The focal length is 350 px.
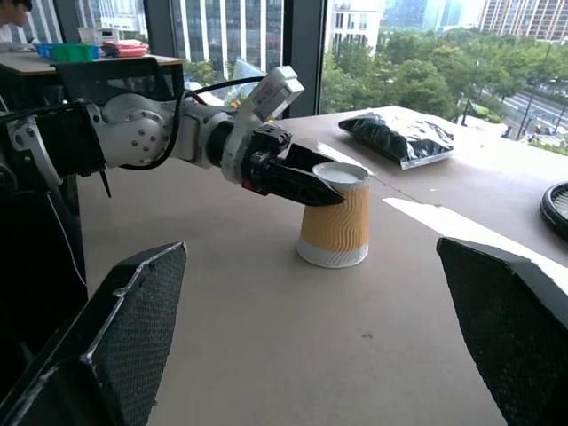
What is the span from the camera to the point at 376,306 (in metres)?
0.29

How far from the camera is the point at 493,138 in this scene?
681 millimetres

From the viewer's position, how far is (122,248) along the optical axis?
1.142ft

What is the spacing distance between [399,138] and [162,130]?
0.36 meters

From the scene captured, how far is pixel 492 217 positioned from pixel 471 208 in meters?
0.03

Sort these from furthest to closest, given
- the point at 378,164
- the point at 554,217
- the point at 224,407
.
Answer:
the point at 378,164
the point at 554,217
the point at 224,407

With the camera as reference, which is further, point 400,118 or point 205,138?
point 400,118

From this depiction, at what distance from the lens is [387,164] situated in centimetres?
56.8

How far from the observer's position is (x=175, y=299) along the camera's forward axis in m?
0.09

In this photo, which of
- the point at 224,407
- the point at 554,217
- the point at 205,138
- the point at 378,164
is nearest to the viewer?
the point at 224,407

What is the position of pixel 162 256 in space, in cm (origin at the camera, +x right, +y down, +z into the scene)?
(-2.9, 1.0, 8.5)

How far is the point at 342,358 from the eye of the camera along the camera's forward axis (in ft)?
0.80

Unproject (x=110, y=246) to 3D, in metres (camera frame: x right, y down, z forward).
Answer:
(-0.171, 0.033, 0.351)

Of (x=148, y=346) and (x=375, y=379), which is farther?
(x=375, y=379)

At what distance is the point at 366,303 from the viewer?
291 millimetres

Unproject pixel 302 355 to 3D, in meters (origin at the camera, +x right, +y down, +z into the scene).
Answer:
(0.016, 0.100, 0.247)

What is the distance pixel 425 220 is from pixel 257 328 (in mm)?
249

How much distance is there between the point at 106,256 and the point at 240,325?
0.16 metres

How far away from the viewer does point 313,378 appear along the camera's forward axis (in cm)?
23.1

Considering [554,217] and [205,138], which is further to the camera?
[554,217]

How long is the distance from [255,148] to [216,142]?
0.04m

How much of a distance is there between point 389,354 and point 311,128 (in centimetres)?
54.4

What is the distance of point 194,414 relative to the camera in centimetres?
20.8
